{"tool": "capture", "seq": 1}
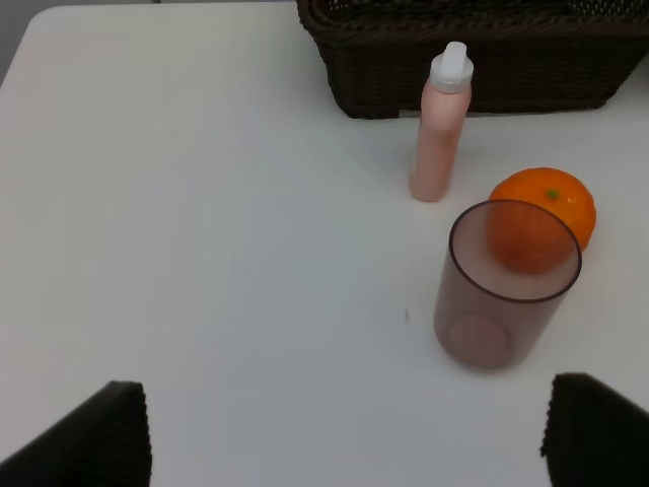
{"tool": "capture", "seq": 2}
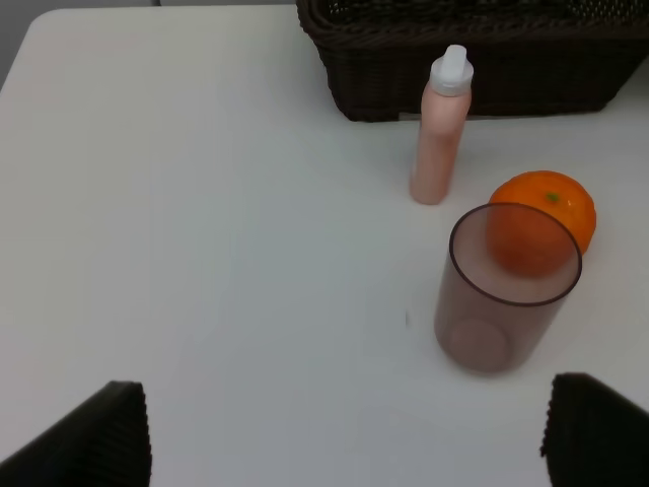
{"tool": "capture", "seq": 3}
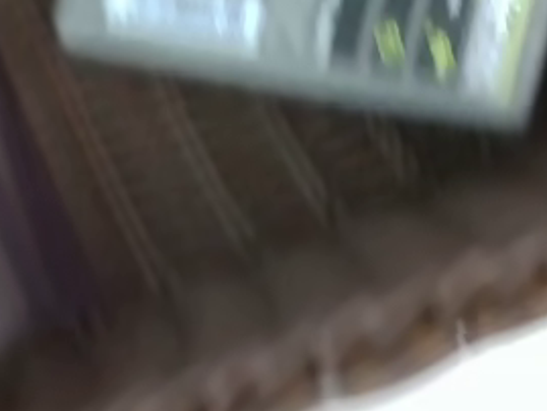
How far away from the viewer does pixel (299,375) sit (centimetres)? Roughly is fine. 25 centimeters.
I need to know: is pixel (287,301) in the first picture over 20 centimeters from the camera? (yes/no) Yes.
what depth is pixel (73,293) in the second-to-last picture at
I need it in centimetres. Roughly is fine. 44 centimeters.
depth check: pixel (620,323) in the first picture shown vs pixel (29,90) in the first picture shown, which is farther Pixel (29,90) in the first picture shown.
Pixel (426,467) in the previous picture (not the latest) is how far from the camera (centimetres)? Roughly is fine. 37 centimeters.
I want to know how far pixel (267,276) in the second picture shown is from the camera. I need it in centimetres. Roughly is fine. 45 centimeters.
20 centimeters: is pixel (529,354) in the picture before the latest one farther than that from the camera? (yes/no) Yes.
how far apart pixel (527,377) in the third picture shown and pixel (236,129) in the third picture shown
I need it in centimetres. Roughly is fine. 10 centimeters.
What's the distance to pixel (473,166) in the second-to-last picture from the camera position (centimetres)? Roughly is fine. 51 centimeters.
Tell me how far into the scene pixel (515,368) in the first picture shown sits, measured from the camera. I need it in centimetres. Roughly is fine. 40 centimeters.
